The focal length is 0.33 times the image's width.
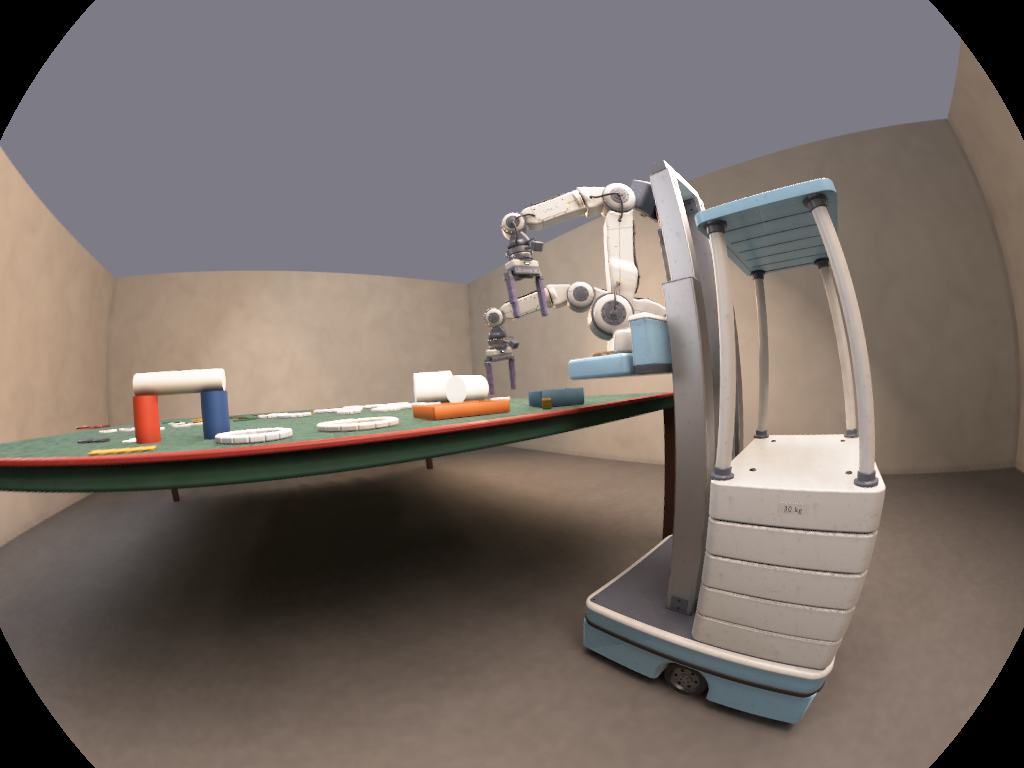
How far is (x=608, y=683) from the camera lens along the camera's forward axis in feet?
2.14

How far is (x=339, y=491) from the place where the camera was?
2723 mm

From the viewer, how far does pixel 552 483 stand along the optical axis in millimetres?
2776

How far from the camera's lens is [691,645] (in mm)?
534

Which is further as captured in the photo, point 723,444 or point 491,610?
point 491,610

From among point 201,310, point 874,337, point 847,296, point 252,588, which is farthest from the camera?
point 201,310

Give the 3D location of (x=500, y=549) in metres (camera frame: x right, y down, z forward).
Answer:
(-0.059, 0.852, 1.619)

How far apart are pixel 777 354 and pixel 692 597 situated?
227.4 centimetres

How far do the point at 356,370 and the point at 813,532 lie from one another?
477.0cm

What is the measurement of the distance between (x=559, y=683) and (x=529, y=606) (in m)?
0.42

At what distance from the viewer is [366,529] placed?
1.89m

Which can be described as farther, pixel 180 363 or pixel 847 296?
pixel 180 363

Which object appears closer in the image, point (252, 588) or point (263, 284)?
point (252, 588)

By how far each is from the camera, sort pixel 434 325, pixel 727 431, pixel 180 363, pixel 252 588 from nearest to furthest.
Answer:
pixel 727 431 → pixel 252 588 → pixel 180 363 → pixel 434 325

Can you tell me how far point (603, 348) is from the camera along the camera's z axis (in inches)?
135.88

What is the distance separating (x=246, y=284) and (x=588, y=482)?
4.64 meters

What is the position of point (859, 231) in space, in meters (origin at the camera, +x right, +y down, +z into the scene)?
(2.532, -1.111, 1.373)

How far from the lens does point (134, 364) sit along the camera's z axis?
2.35m

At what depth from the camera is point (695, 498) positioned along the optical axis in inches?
25.90

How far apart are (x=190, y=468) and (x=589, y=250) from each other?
12.362 feet

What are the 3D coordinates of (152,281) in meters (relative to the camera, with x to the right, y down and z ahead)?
(-4.603, -1.312, 2.476)

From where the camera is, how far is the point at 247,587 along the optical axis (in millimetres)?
1030

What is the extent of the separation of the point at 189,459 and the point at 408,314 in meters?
4.76
